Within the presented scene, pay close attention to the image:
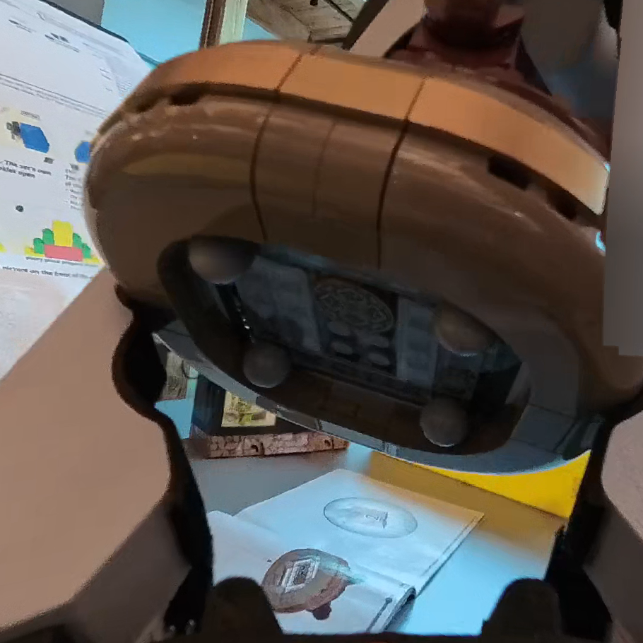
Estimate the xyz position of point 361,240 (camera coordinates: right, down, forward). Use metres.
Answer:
(0.006, -0.010, 0.069)

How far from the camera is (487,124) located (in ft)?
0.203

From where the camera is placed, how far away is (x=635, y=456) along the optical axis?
71 mm

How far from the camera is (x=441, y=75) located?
65 millimetres

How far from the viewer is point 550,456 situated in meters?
0.097

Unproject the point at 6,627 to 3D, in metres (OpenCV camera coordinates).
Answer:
(-0.031, 0.031, 0.065)

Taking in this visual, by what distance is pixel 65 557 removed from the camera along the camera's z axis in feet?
0.232

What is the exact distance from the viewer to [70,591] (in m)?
0.067

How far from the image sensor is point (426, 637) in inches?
2.15

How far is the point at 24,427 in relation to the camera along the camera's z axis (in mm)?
88

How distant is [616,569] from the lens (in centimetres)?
6.6
